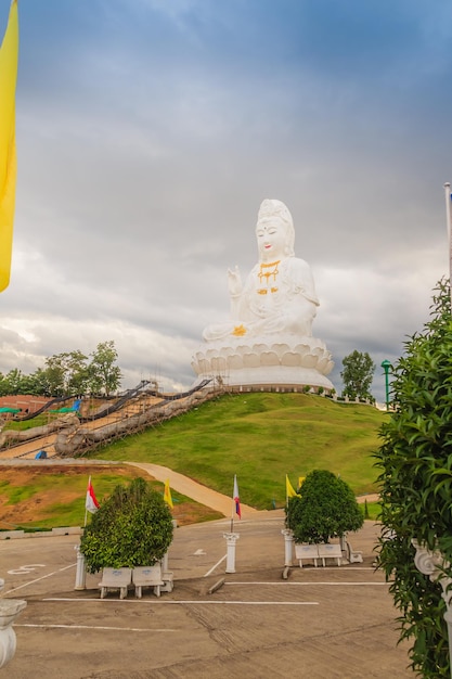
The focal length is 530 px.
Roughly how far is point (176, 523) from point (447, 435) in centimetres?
1804

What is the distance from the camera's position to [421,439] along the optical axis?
3941 millimetres

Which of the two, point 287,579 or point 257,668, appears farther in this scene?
point 287,579

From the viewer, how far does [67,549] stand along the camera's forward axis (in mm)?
16812

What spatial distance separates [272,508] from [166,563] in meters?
12.7

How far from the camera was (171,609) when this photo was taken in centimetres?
936

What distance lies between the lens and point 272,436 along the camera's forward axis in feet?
107

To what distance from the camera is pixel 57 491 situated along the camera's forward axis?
2412 centimetres

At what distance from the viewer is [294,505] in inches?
534

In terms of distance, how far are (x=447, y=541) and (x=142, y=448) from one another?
99.6 feet

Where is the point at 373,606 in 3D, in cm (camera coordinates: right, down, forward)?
(252, 456, 909)

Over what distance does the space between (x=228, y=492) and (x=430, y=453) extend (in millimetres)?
22648

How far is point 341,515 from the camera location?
13.2 metres

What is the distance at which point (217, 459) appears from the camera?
28750 mm

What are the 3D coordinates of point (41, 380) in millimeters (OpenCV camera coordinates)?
(-23453, 5173, 67750)

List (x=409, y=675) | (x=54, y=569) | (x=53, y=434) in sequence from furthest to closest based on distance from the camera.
(x=53, y=434)
(x=54, y=569)
(x=409, y=675)

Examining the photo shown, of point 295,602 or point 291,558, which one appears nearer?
point 295,602

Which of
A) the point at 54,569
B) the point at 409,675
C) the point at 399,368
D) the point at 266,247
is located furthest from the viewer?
the point at 266,247

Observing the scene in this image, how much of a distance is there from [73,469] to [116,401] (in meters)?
21.2

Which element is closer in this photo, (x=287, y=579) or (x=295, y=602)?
(x=295, y=602)

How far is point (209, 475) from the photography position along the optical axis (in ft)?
89.3

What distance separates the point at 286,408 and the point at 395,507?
123 ft

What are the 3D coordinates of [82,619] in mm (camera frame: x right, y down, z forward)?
(-2350, 4602, 8742)
